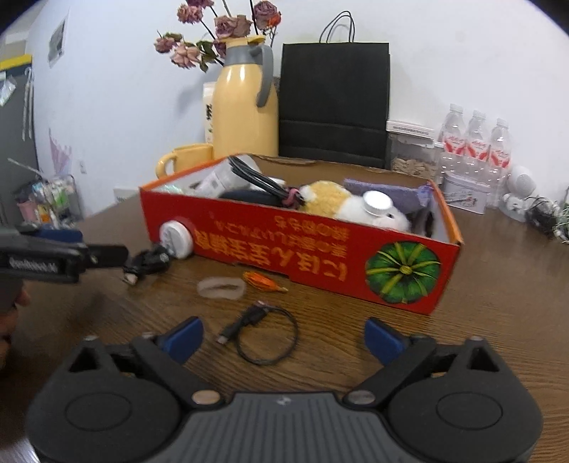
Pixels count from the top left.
1. Give me the range from the camera to the plush toy located at 327,199. Use cm.
25.8
2. Please compute the straight-line distance between the box located at 285,245 and the orange wrapper located at 265,280. Use cm.
3.4
3. depth of the box located at 285,245
Use cm.
22.1
4. From the camera, how far is pixel 256,141 (cm)?
47.7
5. Quick one: depth of pixel 181,131 (cm)?
81.3
6. From this vantage point, how far off is the orange wrapper located at 265,280 (cm)?
22.4
7. How far from the camera would you say pixel 501,251 is (cm)?
30.7
8. How far is pixel 124,160 from where the picture was taken (cm)?
99.7
